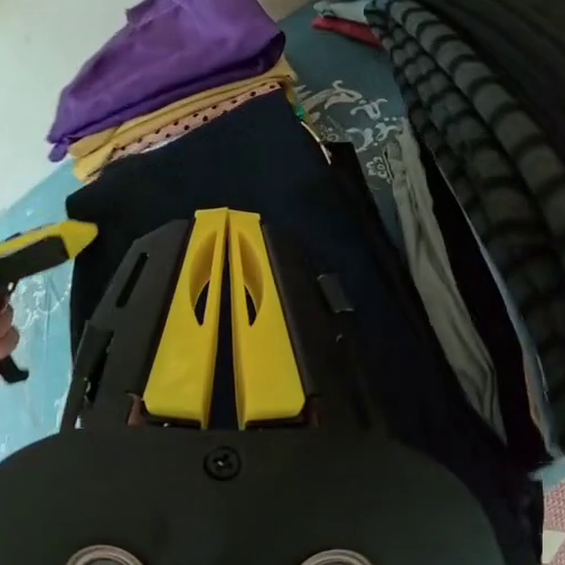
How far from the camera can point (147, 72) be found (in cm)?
18.0

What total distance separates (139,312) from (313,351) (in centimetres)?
4.5

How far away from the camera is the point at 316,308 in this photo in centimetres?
8.6

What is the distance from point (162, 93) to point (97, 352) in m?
0.194

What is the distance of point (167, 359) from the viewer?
2.72 inches

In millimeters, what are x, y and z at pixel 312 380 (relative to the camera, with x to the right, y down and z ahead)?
(7, 22, 71)

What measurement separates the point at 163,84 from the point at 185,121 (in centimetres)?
3.2

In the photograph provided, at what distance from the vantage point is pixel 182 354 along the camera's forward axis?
71mm

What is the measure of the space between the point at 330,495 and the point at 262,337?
40 mm

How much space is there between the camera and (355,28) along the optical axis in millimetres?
343

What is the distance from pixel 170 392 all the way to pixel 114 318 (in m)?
0.025

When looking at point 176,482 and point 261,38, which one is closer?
point 176,482

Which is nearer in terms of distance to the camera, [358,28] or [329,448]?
[329,448]

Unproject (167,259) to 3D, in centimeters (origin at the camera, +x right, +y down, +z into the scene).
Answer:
(-3.4, -0.6, 8.9)

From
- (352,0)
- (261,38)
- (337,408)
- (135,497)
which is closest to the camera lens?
(135,497)

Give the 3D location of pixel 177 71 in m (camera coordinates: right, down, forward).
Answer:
(-0.070, -0.147, 0.177)

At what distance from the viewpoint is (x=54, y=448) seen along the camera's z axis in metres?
0.044

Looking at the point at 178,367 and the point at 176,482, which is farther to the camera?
the point at 178,367

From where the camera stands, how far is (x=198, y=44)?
0.613ft

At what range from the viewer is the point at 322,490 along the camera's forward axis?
0.049 metres

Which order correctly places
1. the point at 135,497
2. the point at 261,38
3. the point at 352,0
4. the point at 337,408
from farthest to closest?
1. the point at 352,0
2. the point at 261,38
3. the point at 337,408
4. the point at 135,497

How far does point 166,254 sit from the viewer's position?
0.090 meters

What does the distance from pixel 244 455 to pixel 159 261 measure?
0.059 m
